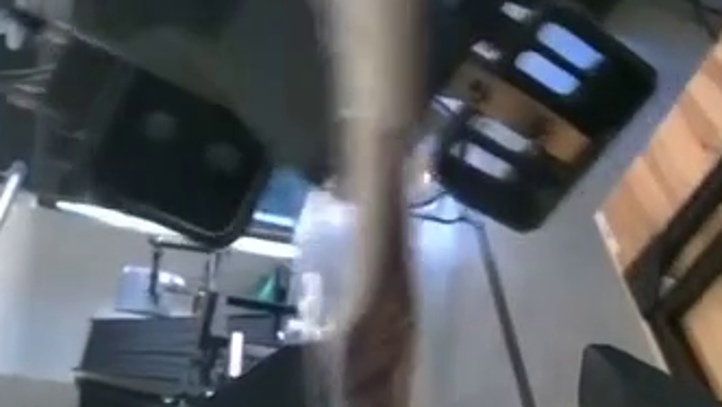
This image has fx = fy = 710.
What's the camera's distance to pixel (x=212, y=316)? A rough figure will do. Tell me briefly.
Roughly 14 ft from the viewpoint.

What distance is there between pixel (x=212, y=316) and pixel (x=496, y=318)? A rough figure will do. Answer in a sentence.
It comes to 6 ft.

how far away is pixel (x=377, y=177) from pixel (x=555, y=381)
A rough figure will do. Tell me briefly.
Somewhere around 8 ft.

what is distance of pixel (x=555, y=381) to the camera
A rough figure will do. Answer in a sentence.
It's 8 ft away.

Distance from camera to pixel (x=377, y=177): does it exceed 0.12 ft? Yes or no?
yes

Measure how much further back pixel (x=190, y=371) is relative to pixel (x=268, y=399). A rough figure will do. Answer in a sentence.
I'd say 13 ft.

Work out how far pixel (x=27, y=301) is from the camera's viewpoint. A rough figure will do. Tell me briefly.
Around 14 ft.

